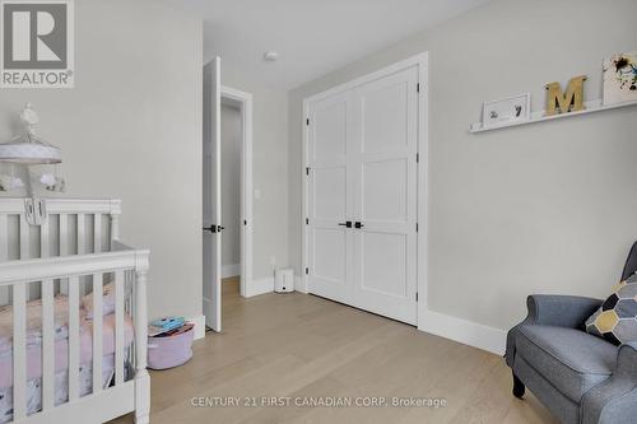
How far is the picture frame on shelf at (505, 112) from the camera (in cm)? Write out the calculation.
Opposite edges: (481, 116), (530, 105)
Actual size ≈ 33.5 cm
Size in pixels = √((530 - 481)² + (116 - 105)²) = 50 px
Focal length ≈ 310 px
Depth = focal length · actual size / size in pixels = 310 · 33.5 / 50 = 207.7 cm
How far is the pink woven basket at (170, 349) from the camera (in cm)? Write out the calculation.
Opposite edges: (147, 349), (192, 349)
Actual size ≈ 28.2 cm
Size in pixels = 192 - 147 = 45 px
Depth = focal length · actual size / size in pixels = 310 · 28.2 / 45 = 194.3 cm
